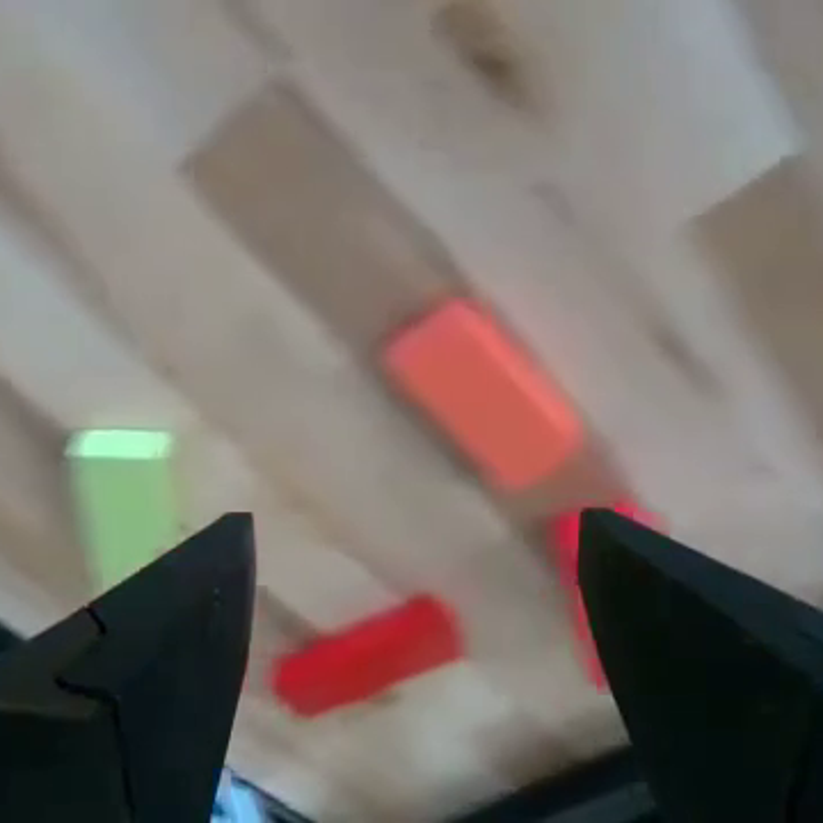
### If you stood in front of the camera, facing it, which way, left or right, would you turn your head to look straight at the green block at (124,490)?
right

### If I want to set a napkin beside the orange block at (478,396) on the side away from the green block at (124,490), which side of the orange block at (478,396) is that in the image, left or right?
right

